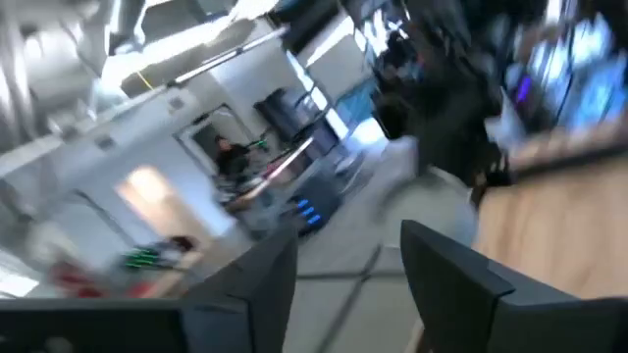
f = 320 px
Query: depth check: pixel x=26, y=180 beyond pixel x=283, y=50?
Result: nope
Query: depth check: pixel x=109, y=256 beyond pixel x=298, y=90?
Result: nope
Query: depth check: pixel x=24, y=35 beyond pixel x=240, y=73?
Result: nope
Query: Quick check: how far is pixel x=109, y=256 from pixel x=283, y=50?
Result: Just about 359 cm.
